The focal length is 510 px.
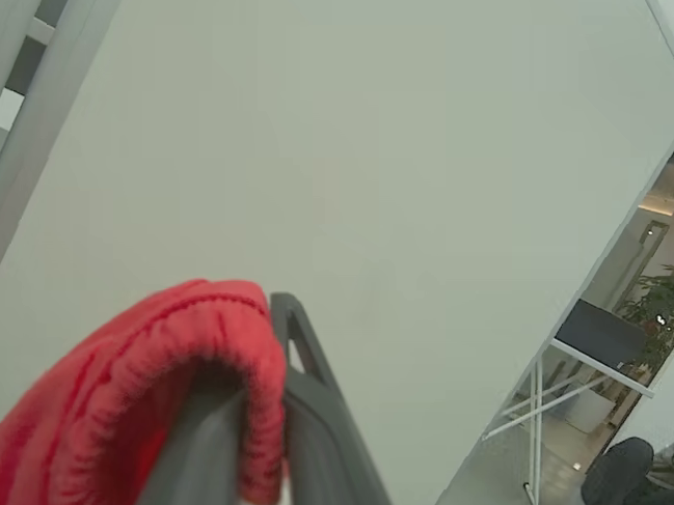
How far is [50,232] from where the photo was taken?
45.4cm

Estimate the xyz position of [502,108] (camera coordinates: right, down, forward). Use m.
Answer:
(0.217, -0.193, 0.734)

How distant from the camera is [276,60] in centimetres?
51.4

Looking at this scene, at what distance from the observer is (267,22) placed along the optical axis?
19.39 inches

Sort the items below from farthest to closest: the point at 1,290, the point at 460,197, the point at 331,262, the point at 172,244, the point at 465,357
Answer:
the point at 465,357
the point at 460,197
the point at 331,262
the point at 172,244
the point at 1,290

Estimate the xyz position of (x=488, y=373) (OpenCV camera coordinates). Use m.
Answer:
(0.275, 0.226, 0.999)

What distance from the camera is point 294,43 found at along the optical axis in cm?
51.8

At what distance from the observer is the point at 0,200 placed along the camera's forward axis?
0.42m

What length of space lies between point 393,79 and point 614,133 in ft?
1.62

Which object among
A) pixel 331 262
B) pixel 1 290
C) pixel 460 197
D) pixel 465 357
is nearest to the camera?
pixel 1 290

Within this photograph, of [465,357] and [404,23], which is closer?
[404,23]

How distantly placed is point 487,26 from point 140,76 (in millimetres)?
431

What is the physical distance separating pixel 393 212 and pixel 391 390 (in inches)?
12.62

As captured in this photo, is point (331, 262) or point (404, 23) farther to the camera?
point (331, 262)

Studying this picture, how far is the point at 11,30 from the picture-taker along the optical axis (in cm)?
37.7

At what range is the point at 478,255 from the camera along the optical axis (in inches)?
32.97

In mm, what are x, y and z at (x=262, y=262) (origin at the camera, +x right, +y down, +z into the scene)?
(-90, 13, 608)

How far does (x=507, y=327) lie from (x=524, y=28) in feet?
1.66

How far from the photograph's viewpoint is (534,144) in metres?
0.81

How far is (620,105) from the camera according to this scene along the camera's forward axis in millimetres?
893

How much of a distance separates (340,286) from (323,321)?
0.176ft

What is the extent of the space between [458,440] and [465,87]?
2.238 ft

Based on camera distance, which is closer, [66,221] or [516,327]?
[66,221]
